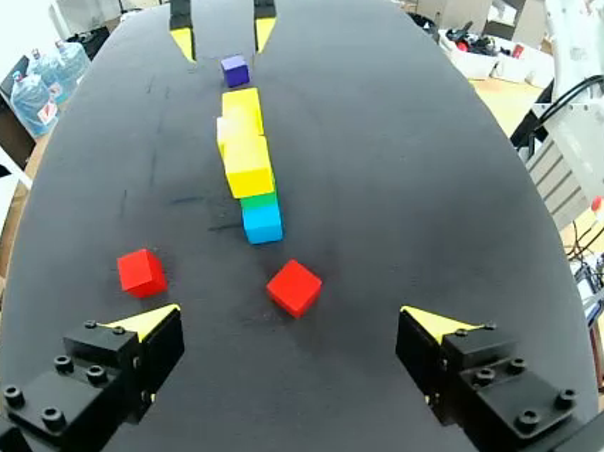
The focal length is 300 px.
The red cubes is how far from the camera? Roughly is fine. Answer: 214 mm
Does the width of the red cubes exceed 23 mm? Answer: Yes
